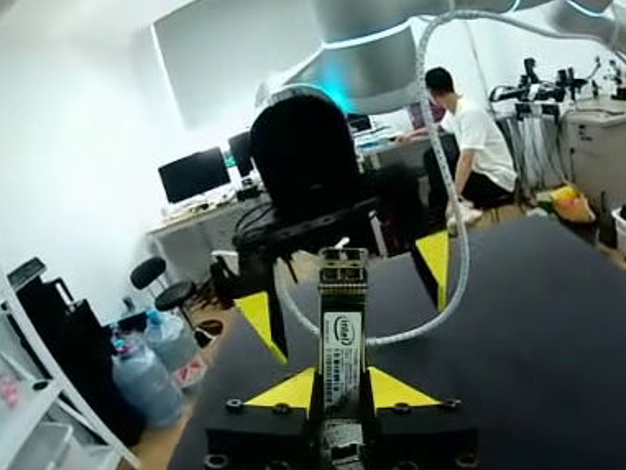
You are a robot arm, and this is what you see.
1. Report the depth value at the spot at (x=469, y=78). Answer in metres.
2.64 m
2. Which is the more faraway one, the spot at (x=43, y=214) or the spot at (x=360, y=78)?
The spot at (x=43, y=214)
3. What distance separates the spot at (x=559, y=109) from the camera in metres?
1.58 m
